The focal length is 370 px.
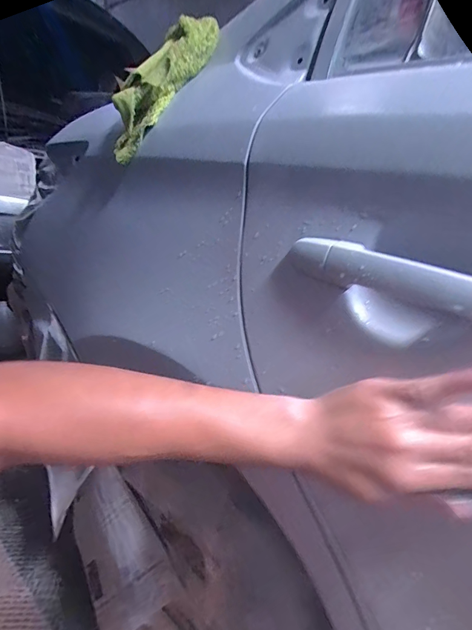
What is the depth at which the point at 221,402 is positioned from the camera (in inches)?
11.95

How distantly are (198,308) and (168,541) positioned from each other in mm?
399

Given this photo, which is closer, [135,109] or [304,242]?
[304,242]

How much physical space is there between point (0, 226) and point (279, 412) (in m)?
1.581

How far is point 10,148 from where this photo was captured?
143.3cm

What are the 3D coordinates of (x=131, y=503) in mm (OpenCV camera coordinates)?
(-174, 313, 620)

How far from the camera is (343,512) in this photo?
324 millimetres

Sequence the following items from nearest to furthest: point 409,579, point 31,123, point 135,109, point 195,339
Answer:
point 409,579 < point 195,339 < point 135,109 < point 31,123

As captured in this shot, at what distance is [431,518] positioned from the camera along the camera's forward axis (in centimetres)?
31.0

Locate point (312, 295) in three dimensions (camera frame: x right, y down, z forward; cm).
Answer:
(7.2, -1.9, 35.2)

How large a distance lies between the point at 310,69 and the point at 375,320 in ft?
0.998

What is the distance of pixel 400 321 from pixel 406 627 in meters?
0.273

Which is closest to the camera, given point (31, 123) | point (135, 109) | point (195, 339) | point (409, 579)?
point (409, 579)

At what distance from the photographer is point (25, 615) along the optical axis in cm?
79.6

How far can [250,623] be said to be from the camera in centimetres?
48.8

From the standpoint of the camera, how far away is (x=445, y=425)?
0.268 metres

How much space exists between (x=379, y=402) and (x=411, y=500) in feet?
0.319

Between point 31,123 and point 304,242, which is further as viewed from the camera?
point 31,123

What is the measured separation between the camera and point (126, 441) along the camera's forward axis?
0.926ft

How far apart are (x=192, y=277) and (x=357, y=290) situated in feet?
0.704

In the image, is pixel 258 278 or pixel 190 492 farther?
pixel 190 492

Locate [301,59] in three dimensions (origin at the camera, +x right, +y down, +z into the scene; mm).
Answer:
(77, -300, 439)

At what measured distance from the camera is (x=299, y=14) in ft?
1.474
